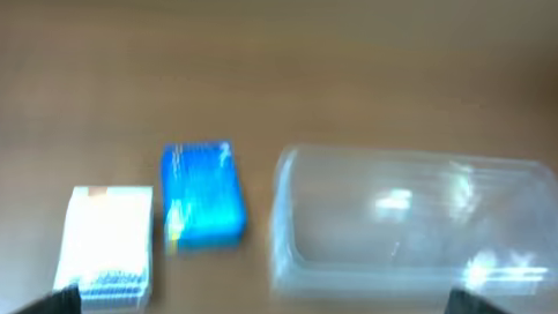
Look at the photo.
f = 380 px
### How much distance separates the camera from the spot at [547, 226]?
(1) 853 millimetres (2) 514 millimetres
(2) 514 millimetres

### Which is closer to where the photo was taken from, the spot at [492, 82] or the spot at [213, 279]?
(1) the spot at [213, 279] (2) the spot at [492, 82]
(1) the spot at [213, 279]

### I want to know how far the spot at [486, 144] is from the camera.
(1) 588 millimetres (2) 835 millimetres
(1) 588 millimetres

### The spot at [327, 215] from the spot at [242, 111], distance?
(1) 83 millimetres (2) 290 millimetres (3) 191 millimetres (4) 126 millimetres
(3) 191 millimetres

### Seen from the camera, which is farther off, the spot at [242, 111] or the spot at [327, 215]?
(1) the spot at [327, 215] (2) the spot at [242, 111]
(2) the spot at [242, 111]

